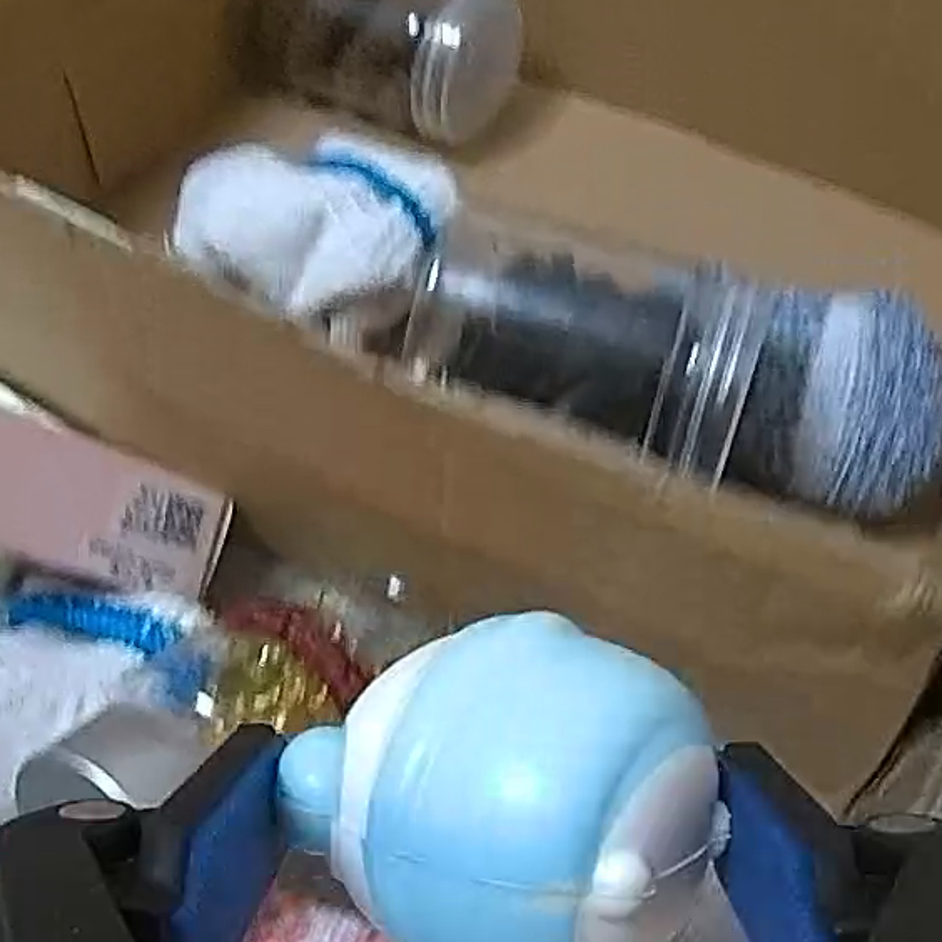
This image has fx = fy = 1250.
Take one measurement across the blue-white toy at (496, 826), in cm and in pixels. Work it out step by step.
Physical span ≈ 3.9 cm
Opposite edges: (388, 933), (660, 666)
Apparent span = √((660 - 388)² + (933 - 666)²) = 381 px
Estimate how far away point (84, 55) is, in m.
0.343
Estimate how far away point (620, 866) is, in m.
0.113
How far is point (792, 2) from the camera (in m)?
0.347
